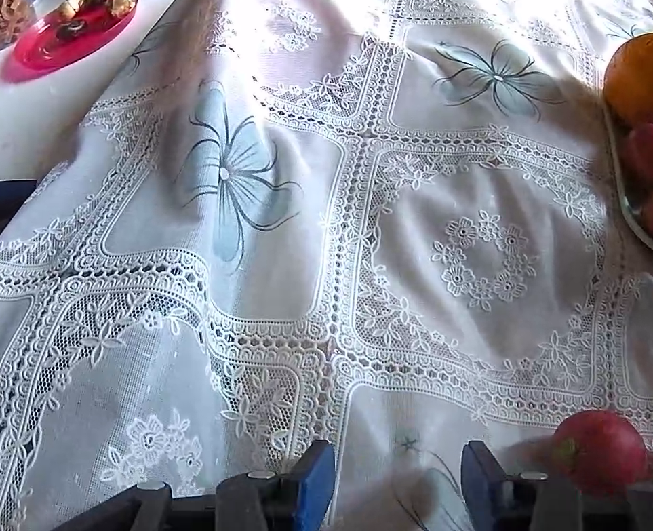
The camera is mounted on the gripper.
> How far back from the lens is the point at 426,472? No need to be exact. Don't use digits.
Seven inches
> Pick the farther one: the point at 267,108 or the point at 314,266.
The point at 267,108
> What depth would a depth sensor at the camera report for the point at 464,139? No need to be exact. Don't use digits.
Ten inches
> Compute the norm of the vector from the point at 464,139 to the point at 359,452. No need to be exact. Don't use digits.
Seven inches
> What's the z-distance of the point at 359,452 from the camera? No need to be exact. Don't use digits.
Six inches
> Give an estimate of the distance between the point at 77,437 and the point at 267,108. No need to be exact. Don't use digits.
Seven inches
> is the point at 77,437 behind the point at 542,26 depth-wise
No
> Report the point-to-point distance between the point at 542,26 and the point at 426,472. No need to be exact. Don't use digits.
Thirteen inches
